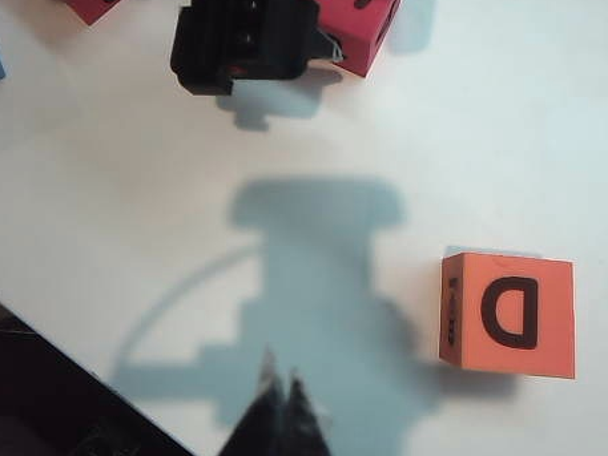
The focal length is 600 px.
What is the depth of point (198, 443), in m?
0.30
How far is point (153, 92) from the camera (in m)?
0.34
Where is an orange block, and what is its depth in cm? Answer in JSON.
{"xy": [508, 310], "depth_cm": 27.1}
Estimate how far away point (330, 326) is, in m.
0.32
